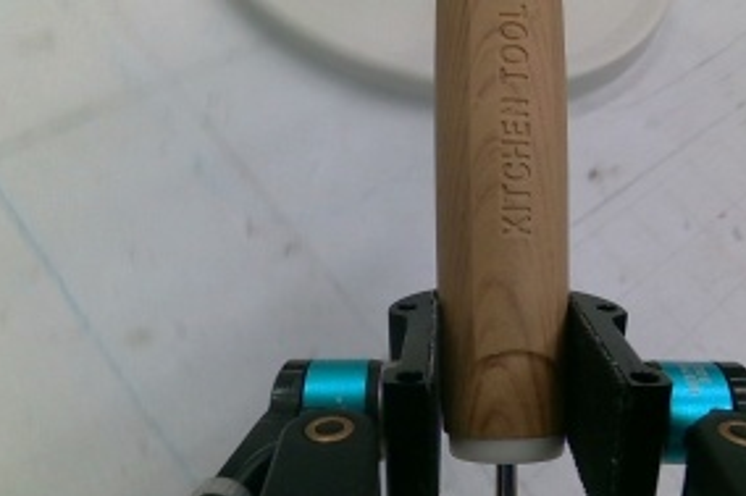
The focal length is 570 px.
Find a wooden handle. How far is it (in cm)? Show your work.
Pixel: (497, 35)
Endpoints: (437, 232), (566, 232)
Apparent span = 566 - 437 = 129 px
Real span: about 2.3 cm
Distance from the camera = focal length * real span / apparent span = 570 * 2.3 / 129 = 10.2 cm
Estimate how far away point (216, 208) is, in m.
0.182
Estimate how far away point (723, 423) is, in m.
0.073
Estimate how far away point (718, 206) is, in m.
0.220
